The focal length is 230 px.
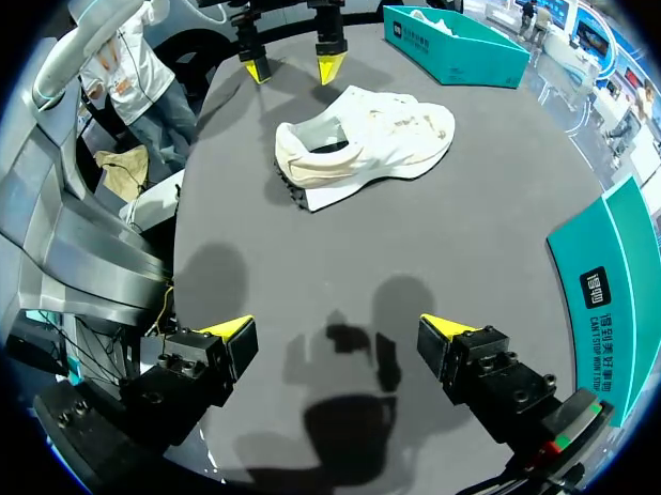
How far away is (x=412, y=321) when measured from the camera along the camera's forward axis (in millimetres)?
248

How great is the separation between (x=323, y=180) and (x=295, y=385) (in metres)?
0.266

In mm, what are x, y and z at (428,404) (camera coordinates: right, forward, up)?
(117, 208, -194)

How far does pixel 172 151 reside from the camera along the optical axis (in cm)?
98.0

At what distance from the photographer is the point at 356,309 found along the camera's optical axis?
264mm

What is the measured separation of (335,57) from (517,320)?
0.378 metres

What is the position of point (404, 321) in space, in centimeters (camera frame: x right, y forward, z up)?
(8.8, 25.0, -8.9)

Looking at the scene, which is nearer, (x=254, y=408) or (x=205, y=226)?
(x=254, y=408)

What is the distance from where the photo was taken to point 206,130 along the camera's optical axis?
1.450 feet

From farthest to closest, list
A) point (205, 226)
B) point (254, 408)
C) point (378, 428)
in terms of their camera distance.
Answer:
point (205, 226) → point (254, 408) → point (378, 428)

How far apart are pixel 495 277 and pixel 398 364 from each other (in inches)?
6.77

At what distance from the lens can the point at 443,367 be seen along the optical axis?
0.075m

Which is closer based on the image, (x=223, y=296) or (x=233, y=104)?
(x=223, y=296)

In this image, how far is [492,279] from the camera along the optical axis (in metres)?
0.244

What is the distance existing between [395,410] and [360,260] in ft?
0.650

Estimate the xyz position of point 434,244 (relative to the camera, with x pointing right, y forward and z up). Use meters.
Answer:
(0.136, 0.274, 0.003)

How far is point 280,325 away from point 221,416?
0.182 meters

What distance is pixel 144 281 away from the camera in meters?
0.498

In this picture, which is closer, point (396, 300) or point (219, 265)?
point (396, 300)

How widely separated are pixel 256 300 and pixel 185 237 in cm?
18.8

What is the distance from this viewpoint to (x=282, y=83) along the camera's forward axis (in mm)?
459

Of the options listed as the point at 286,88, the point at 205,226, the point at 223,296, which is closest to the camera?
the point at 223,296

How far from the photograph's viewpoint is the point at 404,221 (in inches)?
11.46
